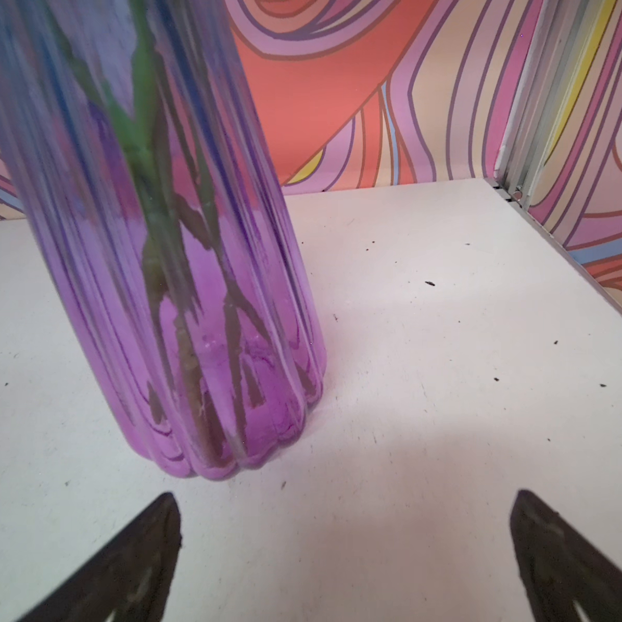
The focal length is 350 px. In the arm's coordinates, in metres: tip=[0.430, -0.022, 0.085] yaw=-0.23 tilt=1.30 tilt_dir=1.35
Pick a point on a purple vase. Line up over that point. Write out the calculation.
Purple vase: pixel (111, 85)
Where the gripper would land: (337, 583)
Error right in the image ~ -0.048 m
Error up in the image ~ 0.053 m
Image right, in the arm's axes = (cos(yaw), sin(yaw)) = (cos(-0.23), sin(-0.23)) = (0.974, -0.228)
Image up, in the arm's axes = (-sin(yaw), cos(yaw)) = (0.228, 0.974)
Move = error right * image right + error up * image up = -0.048 * (0.974, -0.228) + 0.053 * (0.228, 0.974) = (-0.035, 0.063) m
Goal = tip + move = (0.430, -0.022) + (-0.035, 0.063) = (0.395, 0.041) m
Length of the move = sqrt((-0.035)**2 + 0.063**2) = 0.072 m
Lined up before the move (within 0.02 m)? 0.072 >= 0.02, so no
